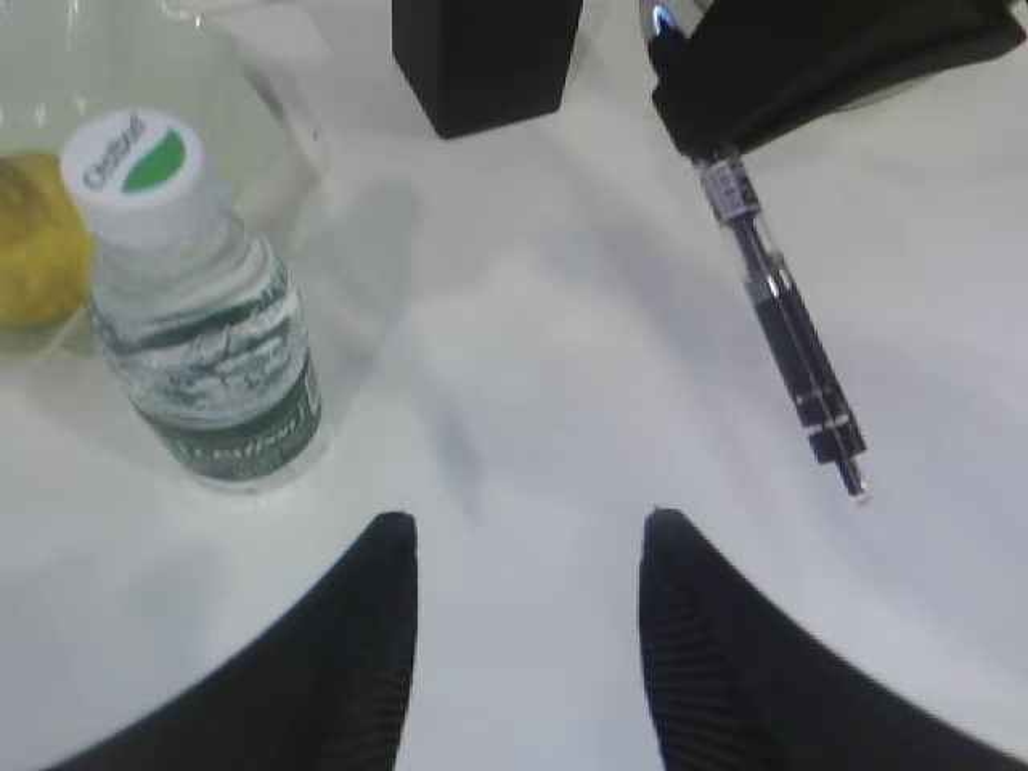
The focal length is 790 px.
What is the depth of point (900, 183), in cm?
45.9
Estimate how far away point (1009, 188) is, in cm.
46.7
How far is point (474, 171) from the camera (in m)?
0.427
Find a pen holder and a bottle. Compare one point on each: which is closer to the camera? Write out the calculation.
Pen holder: pixel (484, 68), depth ≈ 40.0 cm
Bottle: pixel (195, 301), depth ≈ 21.5 cm
Comparison: 21.5 < 40.0
Closer to the camera: bottle
